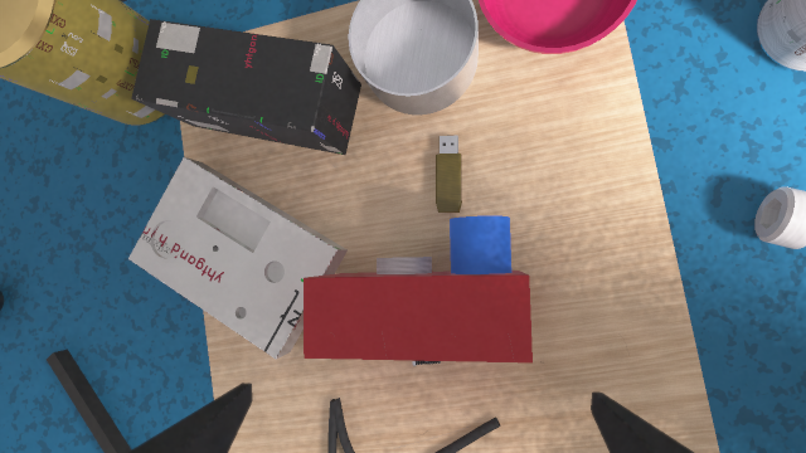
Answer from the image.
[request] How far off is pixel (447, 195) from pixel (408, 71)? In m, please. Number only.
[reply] 0.09
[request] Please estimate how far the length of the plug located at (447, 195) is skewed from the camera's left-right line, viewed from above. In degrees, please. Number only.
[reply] 90
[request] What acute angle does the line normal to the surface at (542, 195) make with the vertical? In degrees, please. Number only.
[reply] 0
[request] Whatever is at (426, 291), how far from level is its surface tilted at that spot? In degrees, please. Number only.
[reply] 0
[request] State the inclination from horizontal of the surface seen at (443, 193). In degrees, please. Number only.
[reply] 1
